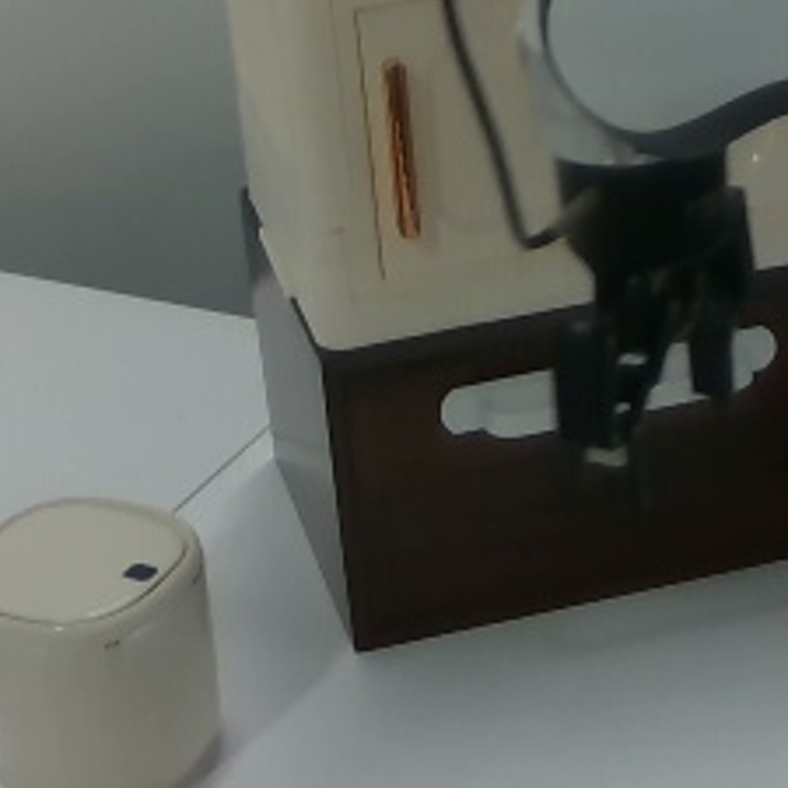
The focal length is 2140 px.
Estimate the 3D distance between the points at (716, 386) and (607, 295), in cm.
12.5
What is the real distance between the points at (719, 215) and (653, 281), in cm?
4.2
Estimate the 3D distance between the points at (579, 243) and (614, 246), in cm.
1.9
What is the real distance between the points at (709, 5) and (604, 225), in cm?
20.8
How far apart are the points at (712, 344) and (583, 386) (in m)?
0.124
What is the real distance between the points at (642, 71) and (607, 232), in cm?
18.4
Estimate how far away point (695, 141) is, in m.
0.757
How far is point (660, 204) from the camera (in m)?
0.900
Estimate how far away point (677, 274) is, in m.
0.957
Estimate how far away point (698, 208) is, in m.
0.908
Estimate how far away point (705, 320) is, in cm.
101.8
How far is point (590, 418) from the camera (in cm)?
94.0
